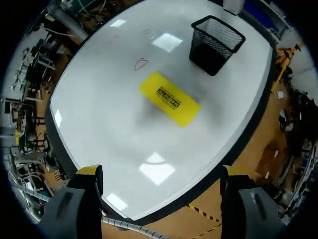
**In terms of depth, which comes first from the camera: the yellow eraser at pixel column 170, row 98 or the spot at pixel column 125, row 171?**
The yellow eraser at pixel column 170, row 98

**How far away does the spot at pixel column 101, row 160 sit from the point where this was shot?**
~22 cm

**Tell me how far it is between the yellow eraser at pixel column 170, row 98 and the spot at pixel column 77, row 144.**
~29 cm

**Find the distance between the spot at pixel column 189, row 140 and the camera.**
~19 cm

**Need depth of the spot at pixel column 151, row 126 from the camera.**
~20 cm

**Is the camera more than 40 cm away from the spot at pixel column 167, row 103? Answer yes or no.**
No

